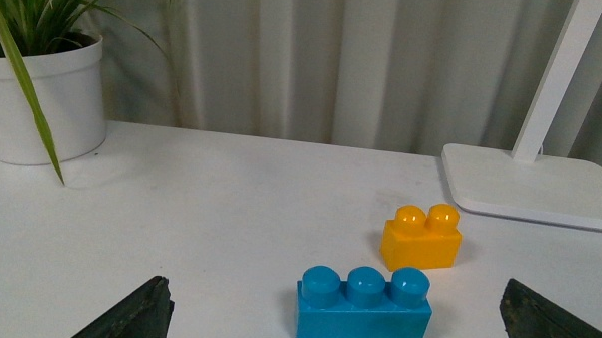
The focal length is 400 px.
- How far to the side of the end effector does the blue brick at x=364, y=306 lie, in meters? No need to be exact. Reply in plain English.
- Measured sideways from the fingers, the position of the blue brick at x=364, y=306 is 0.04m right.
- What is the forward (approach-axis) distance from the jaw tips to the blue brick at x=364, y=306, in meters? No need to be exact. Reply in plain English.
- Along where the gripper points, the separation between its tips and the blue brick at x=364, y=306 is 0.13m.
